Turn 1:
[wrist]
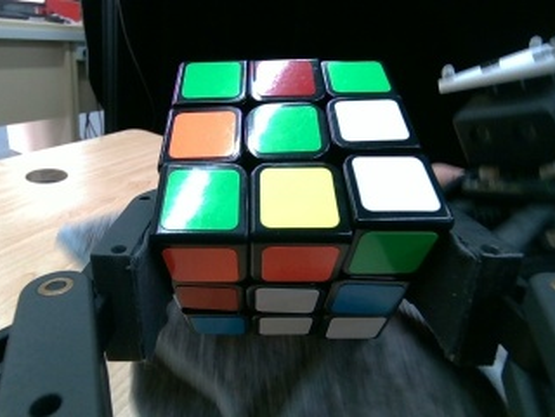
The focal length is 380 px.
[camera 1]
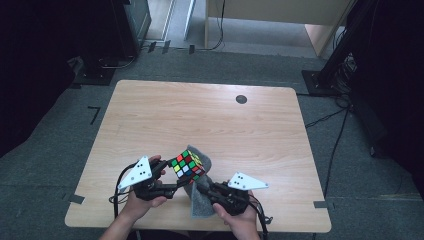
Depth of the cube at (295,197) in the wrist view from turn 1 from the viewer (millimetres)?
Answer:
81 mm
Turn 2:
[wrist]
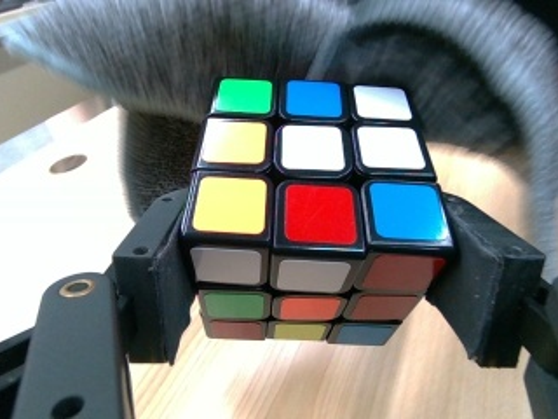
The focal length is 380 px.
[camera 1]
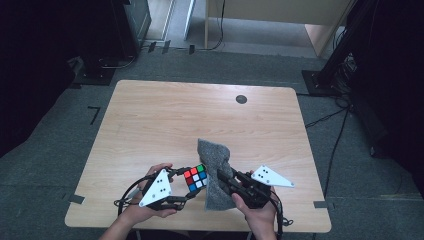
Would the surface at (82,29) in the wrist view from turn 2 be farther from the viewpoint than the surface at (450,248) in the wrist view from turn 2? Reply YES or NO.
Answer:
YES
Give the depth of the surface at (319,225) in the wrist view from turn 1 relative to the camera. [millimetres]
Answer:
78 mm
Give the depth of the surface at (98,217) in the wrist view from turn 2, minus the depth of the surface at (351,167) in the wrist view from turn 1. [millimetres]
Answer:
277 mm
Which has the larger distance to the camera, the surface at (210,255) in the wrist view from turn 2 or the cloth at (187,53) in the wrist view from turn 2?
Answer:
The cloth at (187,53) in the wrist view from turn 2
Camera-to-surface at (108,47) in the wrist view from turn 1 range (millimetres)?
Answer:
1320 mm
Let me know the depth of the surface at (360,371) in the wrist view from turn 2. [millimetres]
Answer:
207 mm
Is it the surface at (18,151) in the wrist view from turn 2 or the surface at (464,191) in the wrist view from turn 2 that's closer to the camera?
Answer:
The surface at (464,191) in the wrist view from turn 2
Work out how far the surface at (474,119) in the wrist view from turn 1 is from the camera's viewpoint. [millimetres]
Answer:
192 mm
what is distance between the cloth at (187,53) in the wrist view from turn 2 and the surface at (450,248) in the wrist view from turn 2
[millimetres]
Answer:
103 mm
